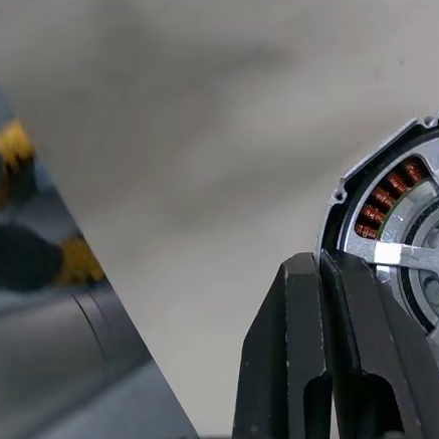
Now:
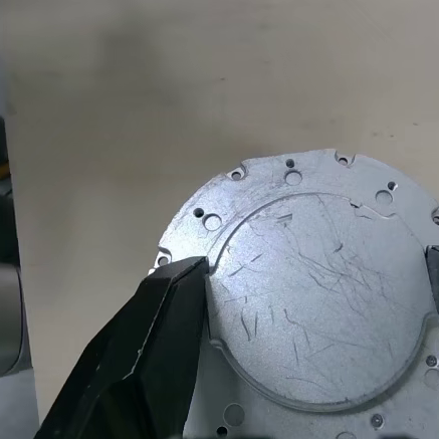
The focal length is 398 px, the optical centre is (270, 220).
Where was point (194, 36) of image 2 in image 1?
[251, 91]
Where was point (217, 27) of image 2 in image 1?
[270, 77]
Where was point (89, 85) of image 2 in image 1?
[166, 163]
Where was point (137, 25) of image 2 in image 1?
[192, 94]
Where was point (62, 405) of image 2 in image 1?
on the gripper
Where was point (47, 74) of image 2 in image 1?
[122, 162]
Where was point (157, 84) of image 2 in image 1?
[230, 146]
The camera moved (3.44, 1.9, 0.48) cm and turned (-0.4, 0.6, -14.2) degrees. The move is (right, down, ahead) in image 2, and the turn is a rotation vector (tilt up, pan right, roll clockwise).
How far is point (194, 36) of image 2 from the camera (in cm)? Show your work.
Match in image 1: (251, 91)
Lens distortion: small
With the camera's turn undone = (251, 91) rotated by (0.4, -0.6, 14.2) degrees = (279, 87)
Parallax in x = 279 - 194 = 85 px
Pixels from centre = 279 - 270 = 9 px
Depth = (focal length * move right - pixels from centre * move ahead) / parallax = (398 * 3.44 - 9 * 0.48) / 85 = (1369.12 - 4.32) / 85 = 1364.8 / 85 = 16.1 cm
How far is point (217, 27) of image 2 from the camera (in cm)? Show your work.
Match in image 1: (270, 77)
Lens distortion: small
With the camera's turn undone = (270, 77) rotated by (0.4, -0.6, 14.2) degrees = (301, 78)
Parallax in x = 301 - 217 = 84 px
Pixels from centre = 301 - 270 = 31 px
Depth = (focal length * move right - pixels from centre * move ahead) / parallax = (398 * 3.44 - 31 * 0.48) / 84 = (1369.12 - 14.88) / 84 = 1354.24 / 84 = 16.1 cm
